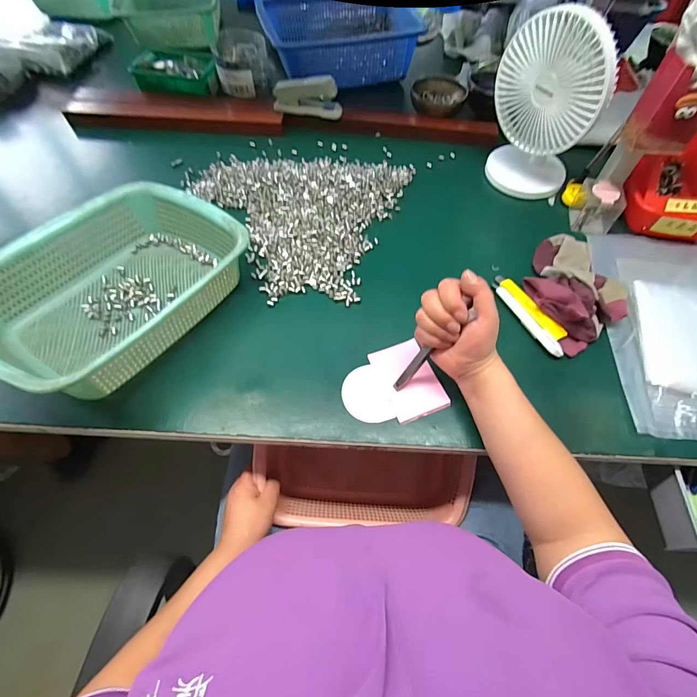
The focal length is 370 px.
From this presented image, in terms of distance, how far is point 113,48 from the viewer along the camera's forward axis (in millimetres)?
967

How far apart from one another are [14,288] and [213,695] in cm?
51.0

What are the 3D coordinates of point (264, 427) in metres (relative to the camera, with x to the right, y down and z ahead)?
(-0.093, 0.091, 0.416)

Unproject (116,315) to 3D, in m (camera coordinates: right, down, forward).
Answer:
(-0.302, -0.041, 0.504)

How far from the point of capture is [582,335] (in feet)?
1.53

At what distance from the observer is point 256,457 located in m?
0.48

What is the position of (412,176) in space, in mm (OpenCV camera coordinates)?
(118, -307, 673)

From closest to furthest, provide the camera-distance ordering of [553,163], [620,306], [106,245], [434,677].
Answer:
[434,677]
[620,306]
[106,245]
[553,163]

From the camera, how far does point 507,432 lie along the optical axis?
358 millimetres

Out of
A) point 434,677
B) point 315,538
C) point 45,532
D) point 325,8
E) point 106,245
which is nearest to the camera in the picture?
point 434,677

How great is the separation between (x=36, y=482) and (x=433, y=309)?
127.2cm

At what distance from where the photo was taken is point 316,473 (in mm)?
553

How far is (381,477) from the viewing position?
56.4 centimetres

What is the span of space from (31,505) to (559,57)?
1.55 m

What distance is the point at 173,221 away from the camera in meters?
0.57

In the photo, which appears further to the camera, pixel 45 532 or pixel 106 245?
pixel 45 532

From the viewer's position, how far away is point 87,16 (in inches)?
37.49

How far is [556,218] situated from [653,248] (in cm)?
15.9

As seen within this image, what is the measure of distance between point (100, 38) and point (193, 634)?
4.061 ft

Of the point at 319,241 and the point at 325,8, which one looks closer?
the point at 319,241

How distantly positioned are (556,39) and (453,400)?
50.4cm

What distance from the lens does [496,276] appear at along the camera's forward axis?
0.54 meters

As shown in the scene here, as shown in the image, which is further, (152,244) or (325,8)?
(325,8)
